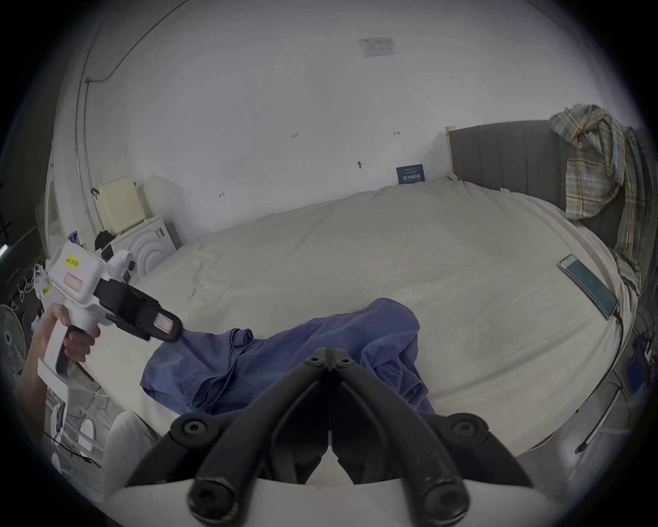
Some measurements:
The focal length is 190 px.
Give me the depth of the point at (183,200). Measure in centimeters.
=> 125 centimeters
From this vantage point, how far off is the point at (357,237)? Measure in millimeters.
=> 517 millimeters
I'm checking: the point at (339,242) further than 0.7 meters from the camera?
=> no
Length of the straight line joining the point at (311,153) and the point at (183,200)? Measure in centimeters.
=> 110 centimeters
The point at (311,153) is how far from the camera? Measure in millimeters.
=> 1061 millimeters
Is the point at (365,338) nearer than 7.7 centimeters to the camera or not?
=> no
